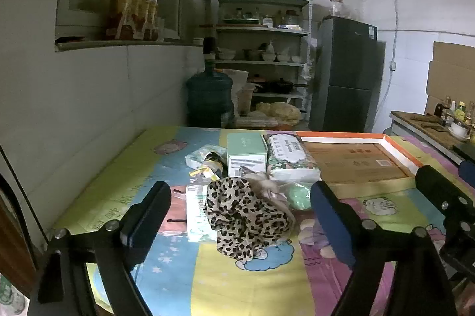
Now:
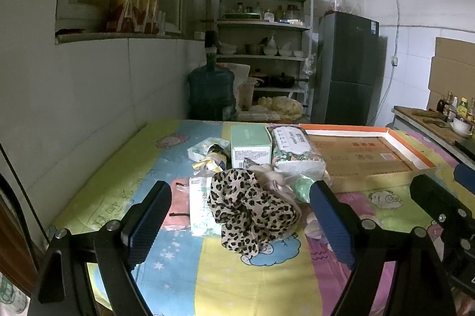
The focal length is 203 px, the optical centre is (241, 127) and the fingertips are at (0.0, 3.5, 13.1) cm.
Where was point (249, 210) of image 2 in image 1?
[243, 217]
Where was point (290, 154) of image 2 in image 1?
[285, 162]
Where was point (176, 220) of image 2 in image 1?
[174, 226]
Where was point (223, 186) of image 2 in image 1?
[218, 194]
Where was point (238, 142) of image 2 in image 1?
[235, 150]
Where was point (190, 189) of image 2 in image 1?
[187, 196]
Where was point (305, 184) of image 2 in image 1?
[299, 191]
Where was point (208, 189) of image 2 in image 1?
[204, 197]
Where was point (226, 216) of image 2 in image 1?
[222, 223]
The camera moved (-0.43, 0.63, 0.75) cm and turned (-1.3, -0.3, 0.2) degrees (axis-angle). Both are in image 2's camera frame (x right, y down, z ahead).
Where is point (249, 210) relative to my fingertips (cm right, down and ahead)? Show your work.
In image 1: (243, 217)
Lens distortion: small
Without the rotation = (243, 217) rotated by (1.3, 0.3, -0.2) degrees = (244, 212)
Shift in x = 244 - 249 = -5 px, too small to triangulate
Estimated depth: about 20.9 cm
Right of the camera: about 0.9 cm
Down from the camera: about 9.0 cm
Offset = (right, down, depth) - fingertips = (0.9, 9.0, 20.9) - (0.0, 3.5, 13.1) = (0.9, 5.5, 7.8) cm
Between the fingers? no
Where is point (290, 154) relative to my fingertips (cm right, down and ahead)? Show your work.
In image 1: (285, 162)
Lens distortion: small
Without the rotation = (285, 162) rotated by (1.3, 0.3, -0.2) degrees = (286, 157)
Shift in x = 286 - 290 = -4 px, too small to triangulate
Estimated depth: about 31.0 cm
Right of the camera: about 7.8 cm
Down from the camera: about 4.1 cm
Offset = (right, down, depth) - fingertips = (7.8, 4.1, 31.0) - (0.0, 3.5, 13.1) = (7.8, 0.6, 17.9) cm
Between the fingers? no
